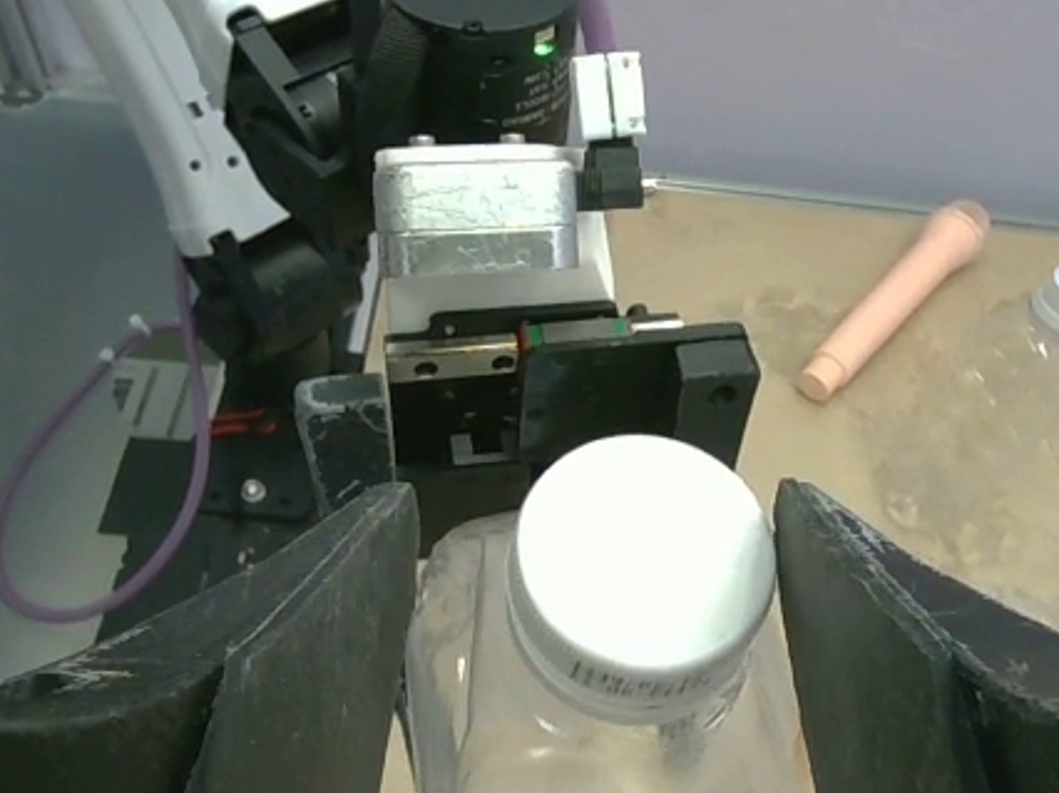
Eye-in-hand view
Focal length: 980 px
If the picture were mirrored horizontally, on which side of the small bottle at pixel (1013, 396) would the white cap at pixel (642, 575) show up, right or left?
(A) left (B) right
B

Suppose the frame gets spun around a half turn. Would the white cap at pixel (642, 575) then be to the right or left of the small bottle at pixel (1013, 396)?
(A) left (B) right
B

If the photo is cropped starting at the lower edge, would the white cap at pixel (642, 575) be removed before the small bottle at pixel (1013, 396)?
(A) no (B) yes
B

